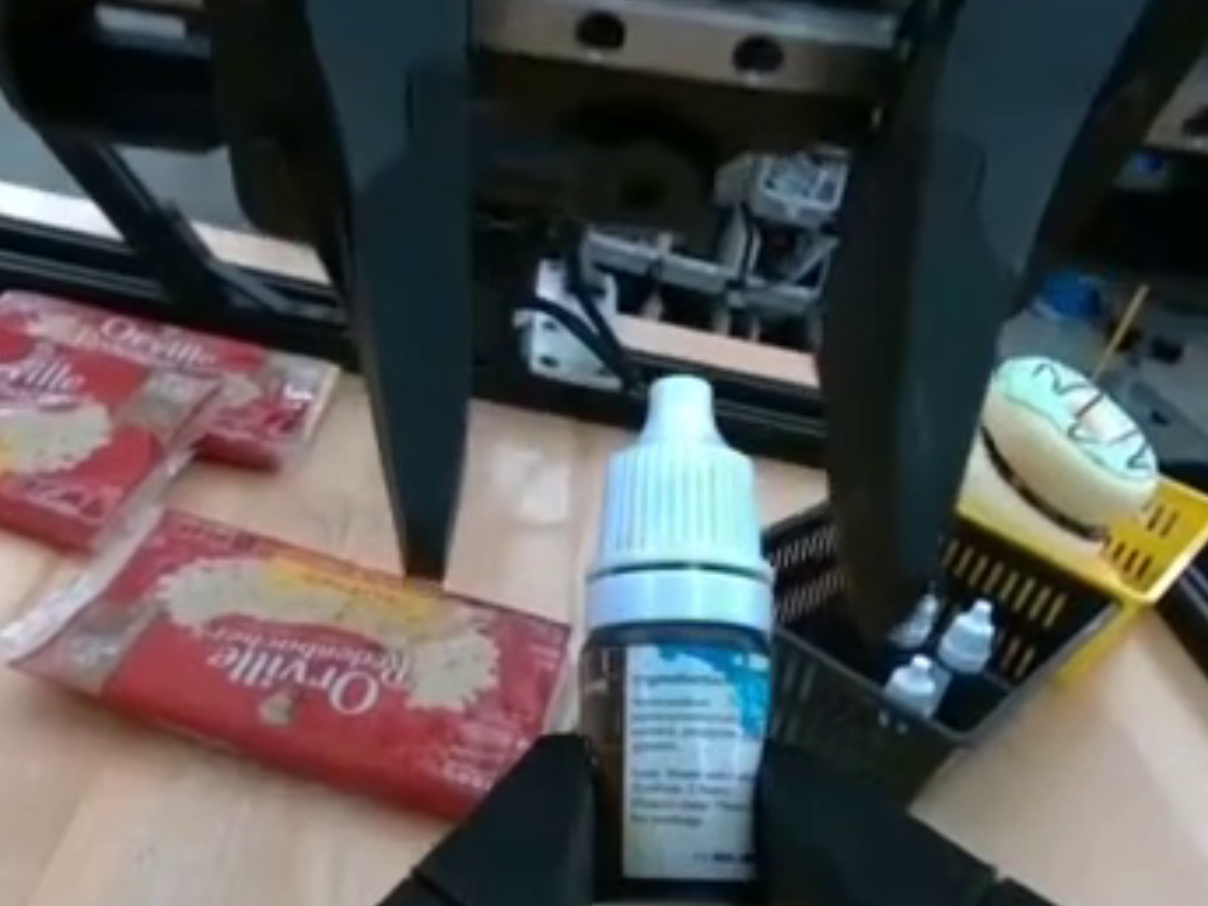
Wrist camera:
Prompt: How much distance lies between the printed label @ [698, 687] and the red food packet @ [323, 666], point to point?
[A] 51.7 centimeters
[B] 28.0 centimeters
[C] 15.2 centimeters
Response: [B] 28.0 centimeters

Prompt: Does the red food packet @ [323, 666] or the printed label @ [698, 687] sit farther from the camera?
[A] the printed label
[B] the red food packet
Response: [B] the red food packet

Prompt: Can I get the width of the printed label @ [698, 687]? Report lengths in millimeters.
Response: 11 millimeters

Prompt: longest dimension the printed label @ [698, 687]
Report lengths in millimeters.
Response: 19 millimeters

